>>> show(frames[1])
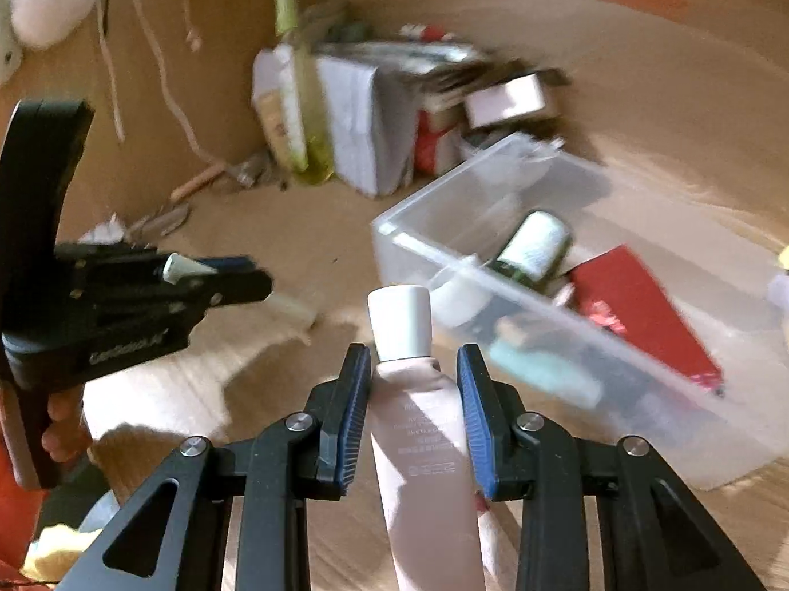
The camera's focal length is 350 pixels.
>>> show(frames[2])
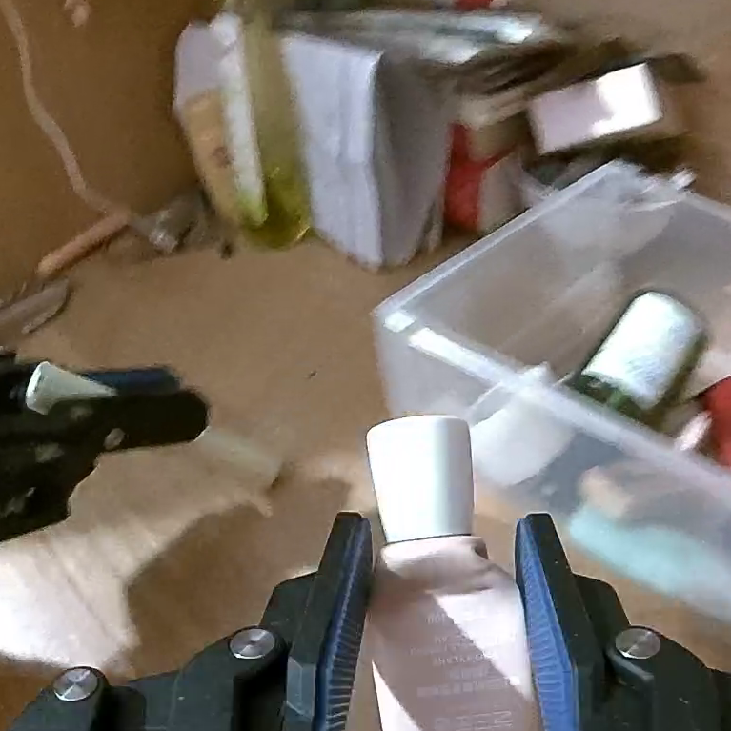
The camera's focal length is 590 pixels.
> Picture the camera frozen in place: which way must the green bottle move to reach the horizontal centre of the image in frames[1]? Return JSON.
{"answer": "left"}
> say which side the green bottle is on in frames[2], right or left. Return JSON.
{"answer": "right"}
